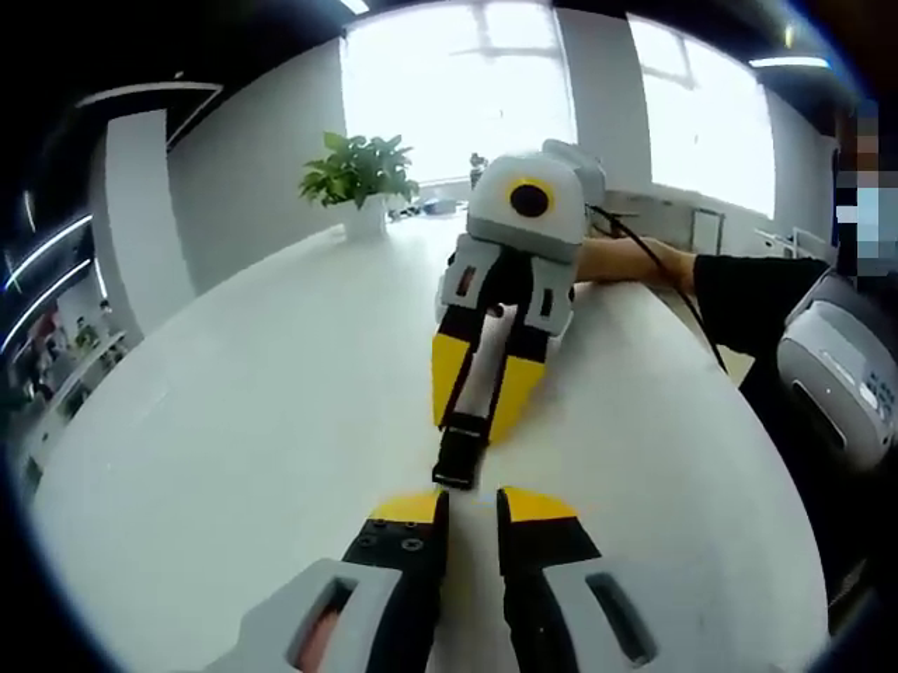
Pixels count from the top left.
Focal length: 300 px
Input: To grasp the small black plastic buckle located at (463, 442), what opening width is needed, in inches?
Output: approx. 0.8 inches
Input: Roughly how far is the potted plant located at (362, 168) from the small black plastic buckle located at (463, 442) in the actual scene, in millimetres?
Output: approx. 863 millimetres
